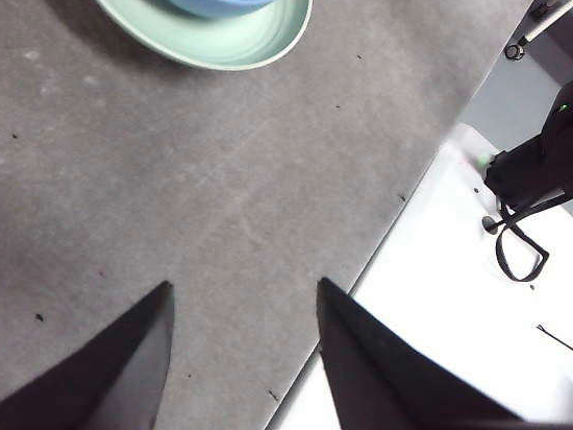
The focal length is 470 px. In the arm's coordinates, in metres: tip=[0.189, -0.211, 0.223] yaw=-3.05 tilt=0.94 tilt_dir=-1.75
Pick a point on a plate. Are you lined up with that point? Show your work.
Plate: at (250, 41)
Spot straight below the gripper: (135, 390)
Gap right in the picture ≈ 0.067 m
Gap up in the picture ≈ 0.297 m
Picture right, in the arm's axes = (cos(yaw), sin(yaw)) = (cos(-3.05), sin(-3.05)) = (-0.996, -0.091)
Picture up, in the arm's axes = (-sin(yaw), cos(yaw)) = (0.091, -0.996)
Move = gap right · picture right + gap up · picture up = 0.067 · (-0.996, -0.091) + 0.297 · (0.091, -0.996) = (-0.040, -0.302) m
Goal = tip + move = (0.189, -0.211) + (-0.040, -0.302) = (0.149, -0.513) m
Length of the move = √((-0.040)² + (-0.302)²) = 0.305 m
Lined up (within 0.02 m)? 0.305 ≥ 0.02, so no
